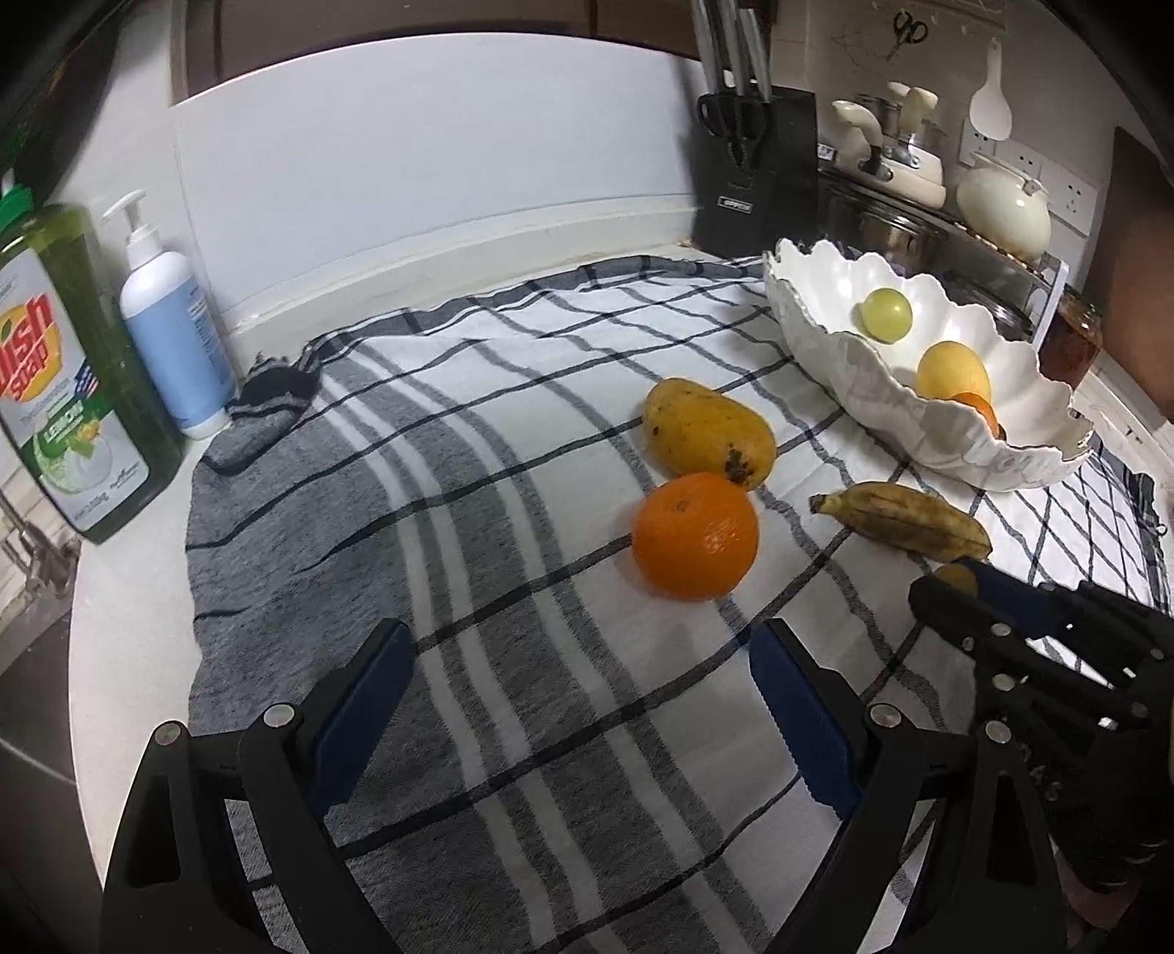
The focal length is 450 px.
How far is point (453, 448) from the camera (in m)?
0.225
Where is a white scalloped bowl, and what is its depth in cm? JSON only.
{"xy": [817, 289], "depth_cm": 31.6}
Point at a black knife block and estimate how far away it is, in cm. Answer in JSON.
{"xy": [768, 203], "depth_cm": 37.6}
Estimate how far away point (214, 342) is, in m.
0.220
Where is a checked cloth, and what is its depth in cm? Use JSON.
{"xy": [580, 776], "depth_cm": 12.3}
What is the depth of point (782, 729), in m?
0.087
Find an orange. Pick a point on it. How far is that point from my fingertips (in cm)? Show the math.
Where the fingertips would meet: pixel (581, 615), depth ≈ 13.1 cm
Orange: pixel (695, 531), depth ≈ 14.6 cm
Ahead = object depth − fingertip depth = 14.6 − 13.1 = 1.5 cm
Right of the fingertips ≈ 3.8 cm
Down from the fingertips ≈ -2.4 cm
Distance = √(ahead² + right² + down²) = √(1.5² + 3.8² + (-2.4)²) = 4.7 cm
